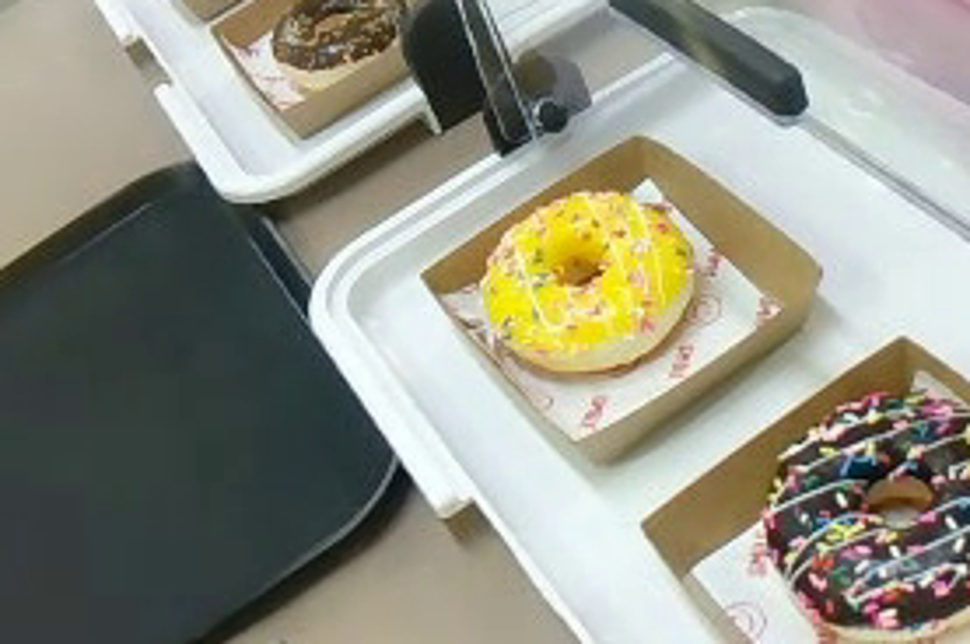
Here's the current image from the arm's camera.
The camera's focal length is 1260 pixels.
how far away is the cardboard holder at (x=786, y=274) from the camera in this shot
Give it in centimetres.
53.7
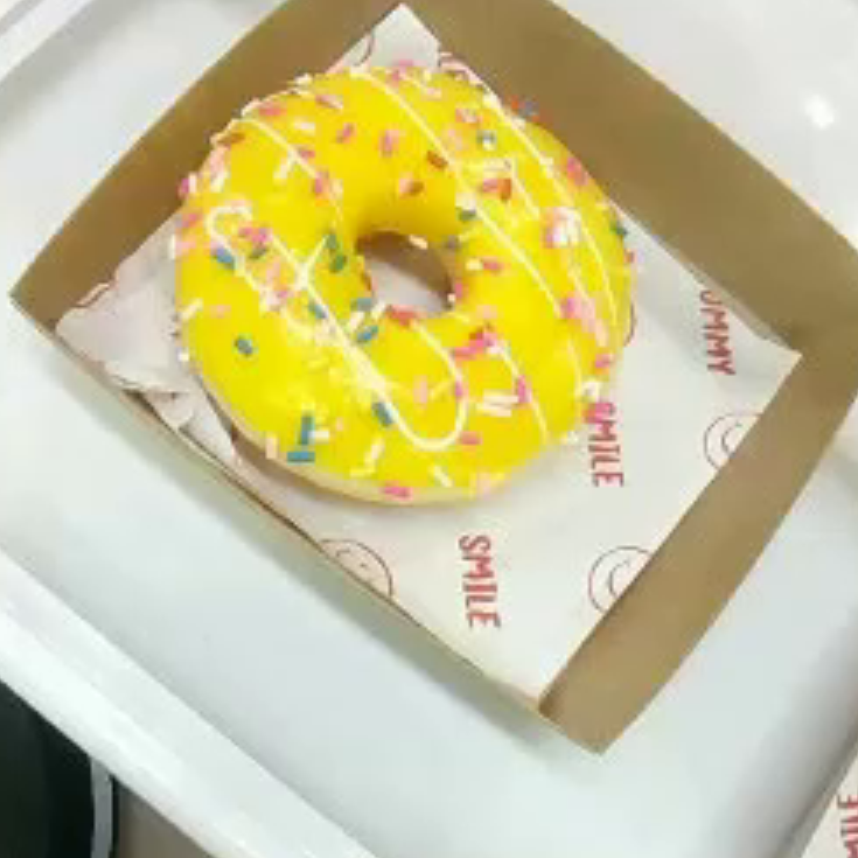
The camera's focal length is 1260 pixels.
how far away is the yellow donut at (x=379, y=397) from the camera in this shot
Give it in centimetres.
23.2
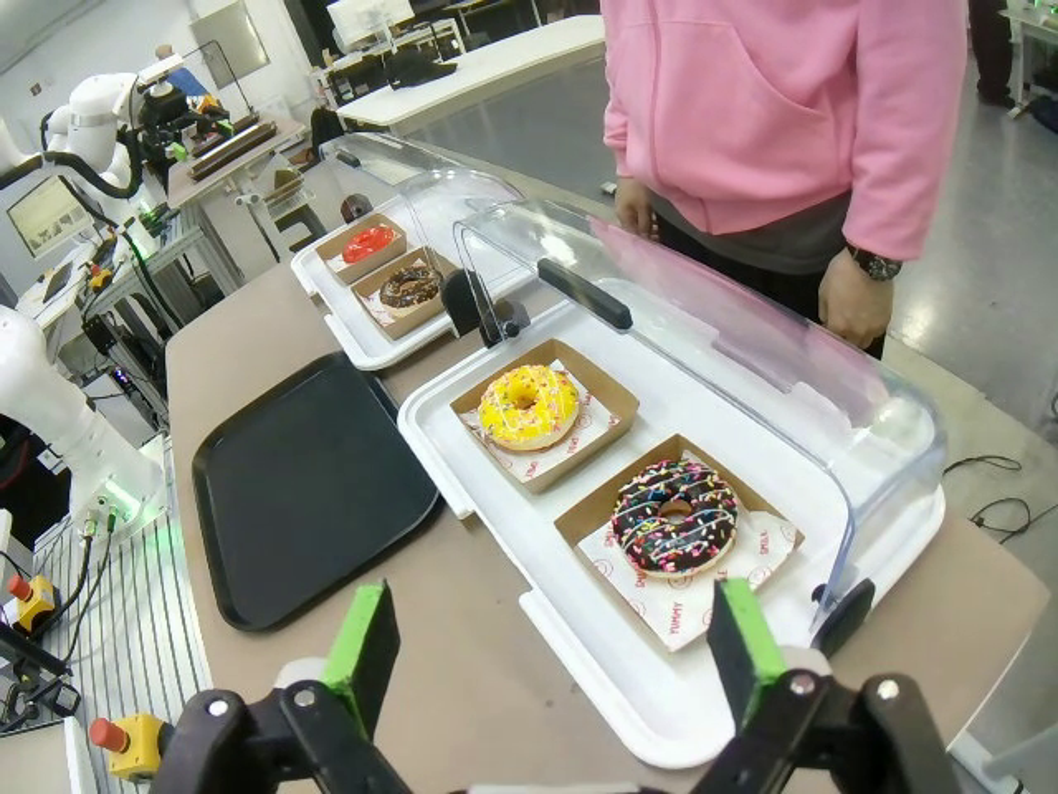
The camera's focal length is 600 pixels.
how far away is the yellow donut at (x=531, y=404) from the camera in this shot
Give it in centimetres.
56.3
